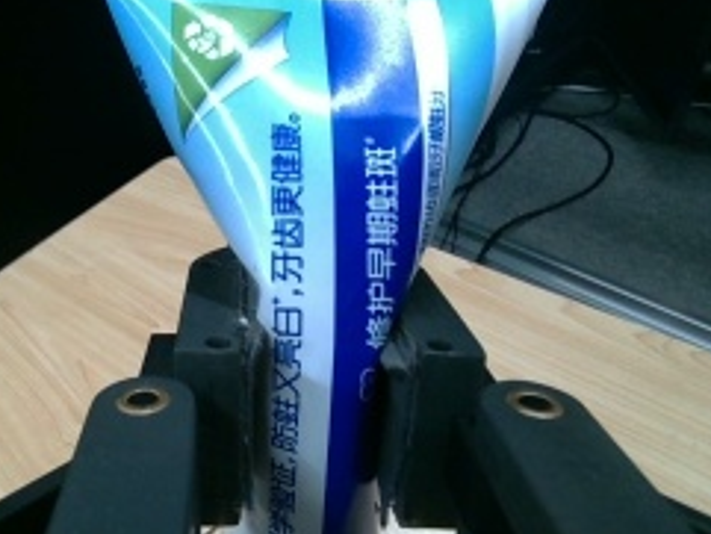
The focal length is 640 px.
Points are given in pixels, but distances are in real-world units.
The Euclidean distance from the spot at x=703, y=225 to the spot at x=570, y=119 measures 476 mm.
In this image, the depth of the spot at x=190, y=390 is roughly 71 mm.
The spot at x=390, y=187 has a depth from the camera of 79 mm.
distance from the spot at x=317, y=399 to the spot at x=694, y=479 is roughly 333 mm
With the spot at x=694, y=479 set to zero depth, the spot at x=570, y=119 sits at 1431 mm.
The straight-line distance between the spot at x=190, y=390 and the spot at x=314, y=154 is 31 mm.
